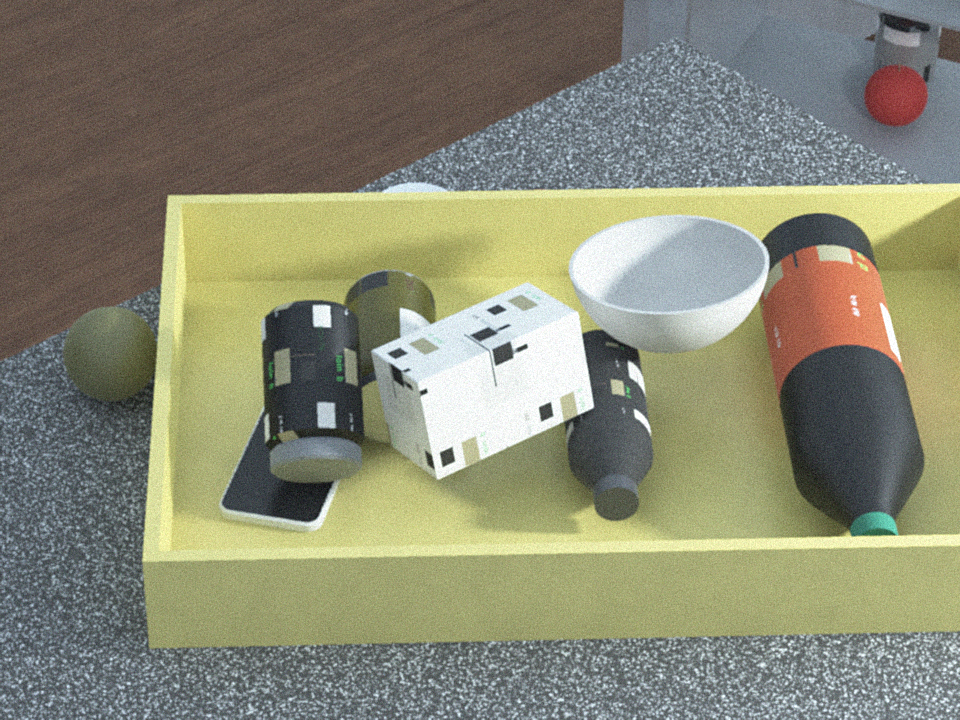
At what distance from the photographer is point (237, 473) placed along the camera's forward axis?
6.594 feet

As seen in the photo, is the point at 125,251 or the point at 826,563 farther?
the point at 125,251

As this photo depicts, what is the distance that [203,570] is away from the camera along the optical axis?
1850mm

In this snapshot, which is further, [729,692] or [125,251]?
[125,251]

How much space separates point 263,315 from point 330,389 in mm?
222

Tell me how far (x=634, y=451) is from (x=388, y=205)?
0.307 meters

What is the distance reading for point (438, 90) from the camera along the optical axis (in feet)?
13.170

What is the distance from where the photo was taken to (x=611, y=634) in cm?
190.0

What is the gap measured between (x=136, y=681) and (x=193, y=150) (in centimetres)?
208.9

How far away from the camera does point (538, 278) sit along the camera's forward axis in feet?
7.231

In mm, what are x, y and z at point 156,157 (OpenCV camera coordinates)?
(-427, -267, 3879)

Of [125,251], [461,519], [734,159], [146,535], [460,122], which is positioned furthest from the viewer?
[460,122]

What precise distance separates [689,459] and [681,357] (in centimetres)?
11.5

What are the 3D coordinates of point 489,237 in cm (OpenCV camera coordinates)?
(0.7, -9.1, 218.1)

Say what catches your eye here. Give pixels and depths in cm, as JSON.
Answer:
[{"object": "jar", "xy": [312, 391], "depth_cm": 195.4}]

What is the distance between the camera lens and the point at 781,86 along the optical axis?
3.613 m

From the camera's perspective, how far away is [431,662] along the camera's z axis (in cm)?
188.3

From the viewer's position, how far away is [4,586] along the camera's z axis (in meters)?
1.934
